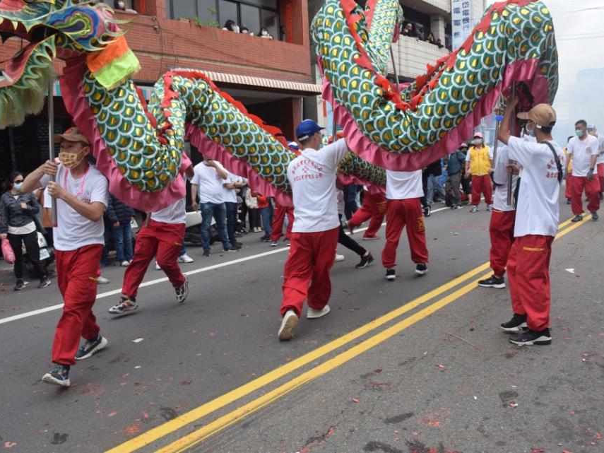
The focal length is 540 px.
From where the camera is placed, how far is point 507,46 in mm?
3923

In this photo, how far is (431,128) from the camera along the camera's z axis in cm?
405

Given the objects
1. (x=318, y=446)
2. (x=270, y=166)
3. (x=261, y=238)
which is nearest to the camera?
(x=318, y=446)

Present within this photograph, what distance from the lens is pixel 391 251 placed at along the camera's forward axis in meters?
6.48

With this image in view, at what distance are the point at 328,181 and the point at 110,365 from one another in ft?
7.89

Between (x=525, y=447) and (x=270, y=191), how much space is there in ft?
10.9

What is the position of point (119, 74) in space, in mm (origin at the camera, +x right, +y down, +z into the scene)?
(-1332, -1105, 3928)

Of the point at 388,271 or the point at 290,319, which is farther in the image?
the point at 388,271

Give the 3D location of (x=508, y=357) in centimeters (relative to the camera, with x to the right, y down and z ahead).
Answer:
(153, 98, 400)

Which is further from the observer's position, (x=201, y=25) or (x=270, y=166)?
(x=201, y=25)

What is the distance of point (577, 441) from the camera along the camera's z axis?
2880 mm

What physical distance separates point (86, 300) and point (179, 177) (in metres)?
1.54

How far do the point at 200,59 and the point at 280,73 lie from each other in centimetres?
329

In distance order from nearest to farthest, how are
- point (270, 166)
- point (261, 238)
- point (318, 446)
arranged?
1. point (318, 446)
2. point (270, 166)
3. point (261, 238)

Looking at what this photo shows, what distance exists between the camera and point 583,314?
4.91 meters

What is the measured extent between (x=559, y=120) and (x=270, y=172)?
3441 centimetres

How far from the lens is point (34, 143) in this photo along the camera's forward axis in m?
12.2

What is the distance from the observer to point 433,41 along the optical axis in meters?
24.6

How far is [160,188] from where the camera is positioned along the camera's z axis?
4.40m

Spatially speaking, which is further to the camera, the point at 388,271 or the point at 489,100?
the point at 388,271

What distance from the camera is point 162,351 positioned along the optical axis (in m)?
4.59

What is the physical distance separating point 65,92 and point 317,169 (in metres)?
2.11

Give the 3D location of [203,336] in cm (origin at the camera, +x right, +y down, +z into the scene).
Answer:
(-89, 100, 490)
